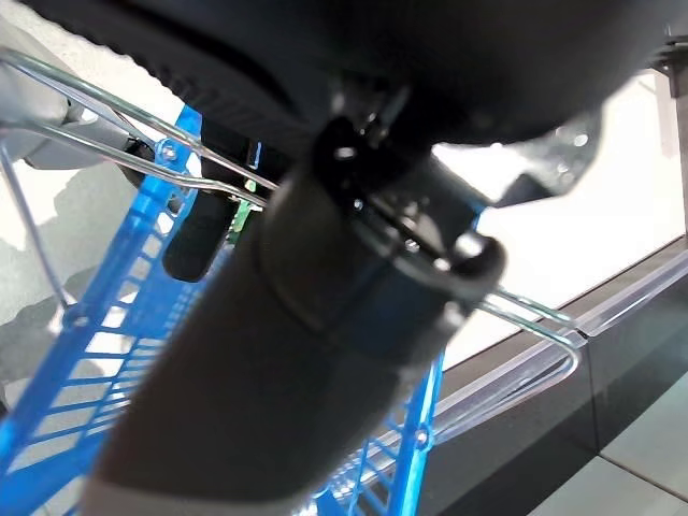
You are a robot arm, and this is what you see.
Tell me the distance from the viewpoint to the spot at pixel (484, 372).
(A) 65.9 centimeters (B) 37.6 centimeters
A
Is the camera more than 40 centimeters away from the spot at pixel (622, 130)?
(A) Yes (B) No
A
closer to camera: the spot at pixel (662, 147) or the spot at pixel (572, 419)?
(A) the spot at pixel (572, 419) (B) the spot at pixel (662, 147)
A
